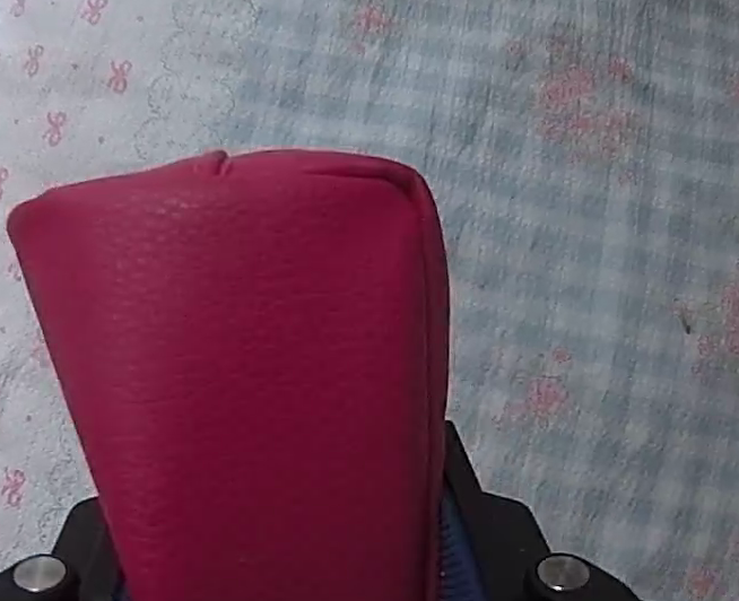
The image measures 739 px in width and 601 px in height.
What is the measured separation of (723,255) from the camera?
0.251 metres

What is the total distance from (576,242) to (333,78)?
118mm

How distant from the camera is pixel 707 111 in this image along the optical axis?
261 millimetres

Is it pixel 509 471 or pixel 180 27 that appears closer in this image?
pixel 509 471

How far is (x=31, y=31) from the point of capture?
0.290m

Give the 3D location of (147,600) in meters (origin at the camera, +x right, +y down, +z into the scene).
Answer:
(-0.028, 0.039, 0.080)

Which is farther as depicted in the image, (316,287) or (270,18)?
(270,18)

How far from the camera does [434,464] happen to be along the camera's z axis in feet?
0.313

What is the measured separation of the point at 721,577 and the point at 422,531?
8.07 inches

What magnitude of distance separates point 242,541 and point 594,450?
0.619 feet

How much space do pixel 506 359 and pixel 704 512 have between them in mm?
99

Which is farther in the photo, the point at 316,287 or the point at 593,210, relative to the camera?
the point at 593,210

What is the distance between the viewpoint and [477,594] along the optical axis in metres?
0.082

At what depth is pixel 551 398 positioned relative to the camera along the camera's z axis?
0.810 feet

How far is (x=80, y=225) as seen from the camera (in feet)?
0.282

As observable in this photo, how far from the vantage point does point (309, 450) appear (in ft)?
0.276

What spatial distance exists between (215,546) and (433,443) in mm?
33

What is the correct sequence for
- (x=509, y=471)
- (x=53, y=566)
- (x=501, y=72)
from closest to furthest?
1. (x=53, y=566)
2. (x=509, y=471)
3. (x=501, y=72)

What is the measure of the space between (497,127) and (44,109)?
200 millimetres

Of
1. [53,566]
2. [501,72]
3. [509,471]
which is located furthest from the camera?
[501,72]

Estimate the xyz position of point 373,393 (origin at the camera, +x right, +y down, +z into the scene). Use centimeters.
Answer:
(0.1, 1.2, 8.6)

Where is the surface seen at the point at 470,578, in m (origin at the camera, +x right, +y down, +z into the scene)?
(0.014, 0.036, 0.085)

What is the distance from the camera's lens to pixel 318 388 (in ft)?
0.277
